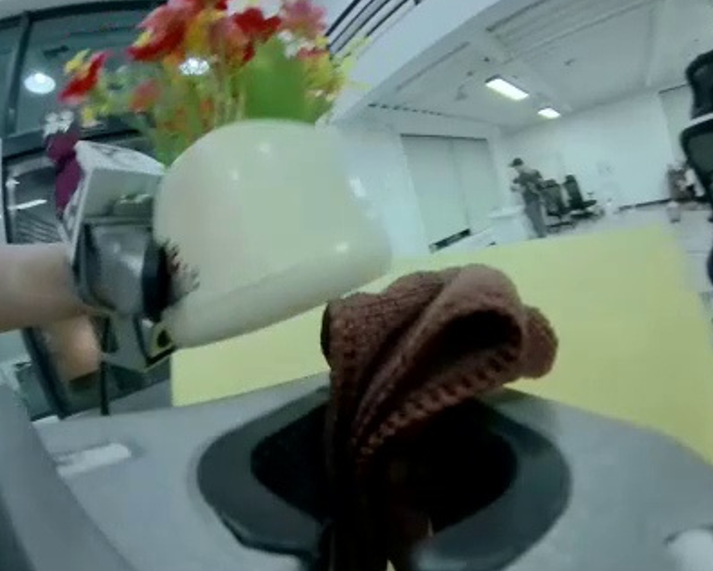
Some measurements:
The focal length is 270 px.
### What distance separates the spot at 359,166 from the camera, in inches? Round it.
around 137 inches

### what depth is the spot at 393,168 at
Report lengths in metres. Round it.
around 3.81 metres

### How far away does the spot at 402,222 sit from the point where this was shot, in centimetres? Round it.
around 396 centimetres

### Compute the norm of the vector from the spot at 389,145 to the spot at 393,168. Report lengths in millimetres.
around 381 millimetres

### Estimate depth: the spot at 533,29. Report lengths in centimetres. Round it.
around 172 centimetres

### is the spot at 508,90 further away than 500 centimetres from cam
no

